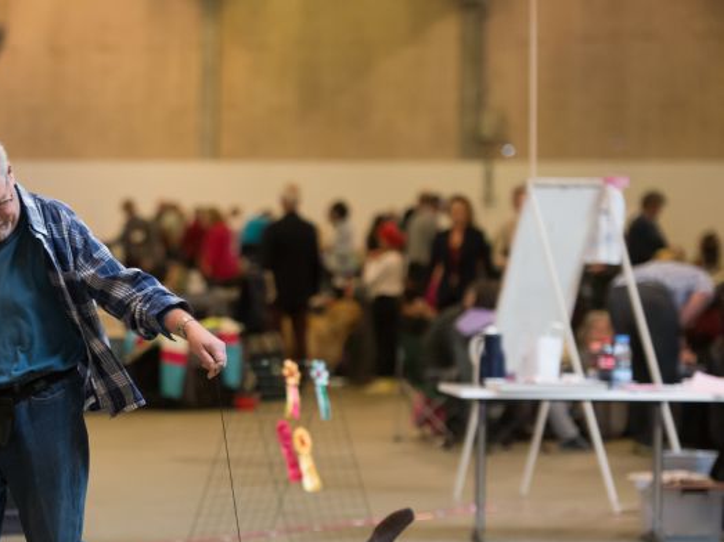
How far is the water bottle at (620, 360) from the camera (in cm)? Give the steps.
Edges: (622, 334), (622, 385)
Physical span ~ 21.7 cm
Span in the image = 385 - 334 = 51 px
Focal length ~ 3240 px
Depth = focal length * physical span / span in the image = 3240 * 21.7 / 51 = 1378.6 cm
